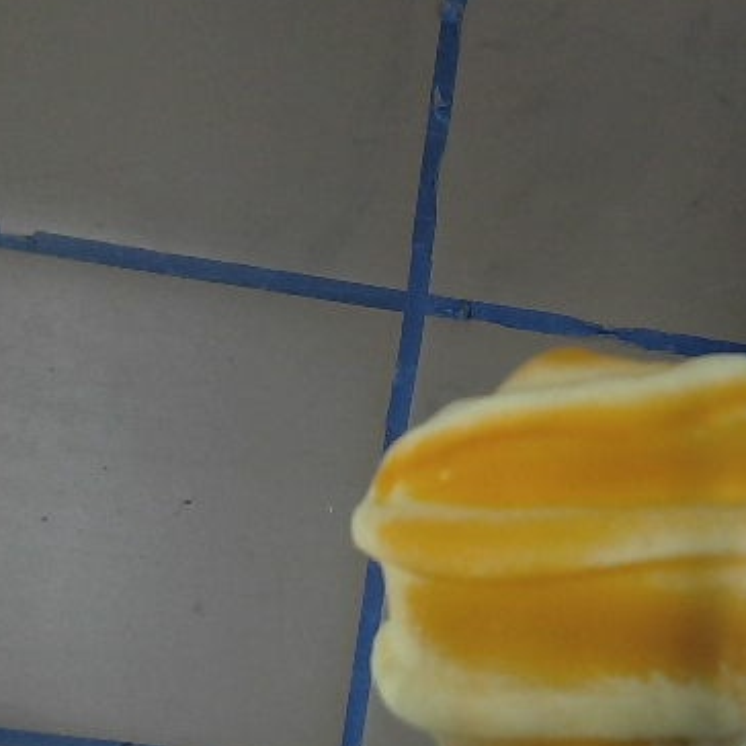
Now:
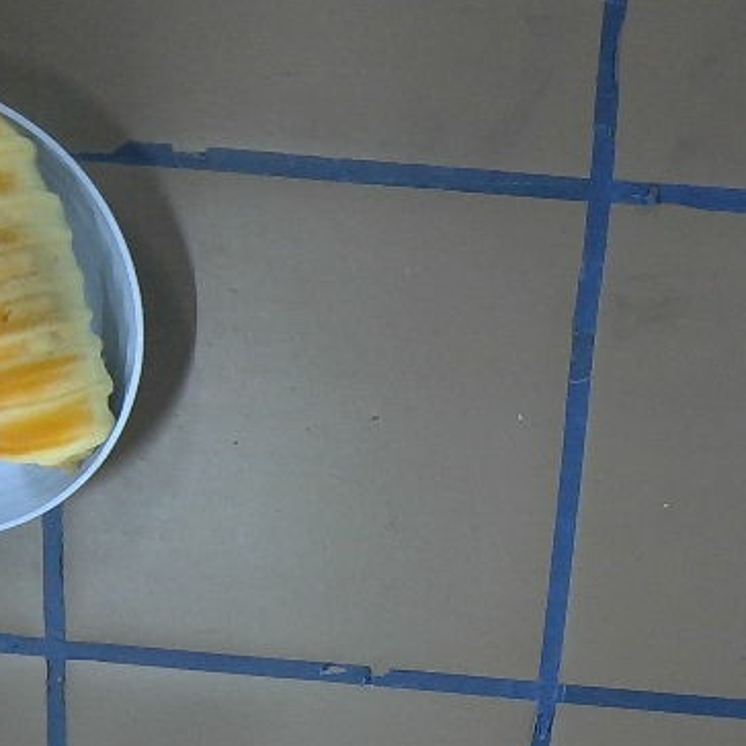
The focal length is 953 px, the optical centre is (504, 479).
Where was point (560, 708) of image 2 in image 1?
out of view
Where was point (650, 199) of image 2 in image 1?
[462, 315]
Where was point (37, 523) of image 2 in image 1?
out of view
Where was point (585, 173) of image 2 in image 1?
[402, 286]
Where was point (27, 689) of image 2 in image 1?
out of view
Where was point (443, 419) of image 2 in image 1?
[255, 507]
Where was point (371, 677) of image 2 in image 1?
out of view
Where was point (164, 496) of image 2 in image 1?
out of view
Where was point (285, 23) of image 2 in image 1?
[121, 123]
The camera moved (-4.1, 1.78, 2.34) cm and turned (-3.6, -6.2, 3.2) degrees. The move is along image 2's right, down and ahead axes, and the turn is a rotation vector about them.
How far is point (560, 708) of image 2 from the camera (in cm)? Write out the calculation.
Same point in image 1: out of view, so can't triangulate
Estimated depth ~ 47.3 cm
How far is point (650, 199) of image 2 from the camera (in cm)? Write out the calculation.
Same point in image 1: (462, 315)
Lens distortion: small
With the camera's turn undone = (462, 315) rotated by (3.6, 6.2, -3.2) degrees = (554, 252)
Disparity in x = 554 - 650 = -96 px
Pixels from centre = 554 - 504 = 50 px
Depth = (focal length * move right - pixels from centre * move ahead) / disparity = (953 * (-4.1) - 50 * 2.34) / (-96) = (-3907.3 - 117) / (-96) = -4024.3 / (-96) = 41.9 cm
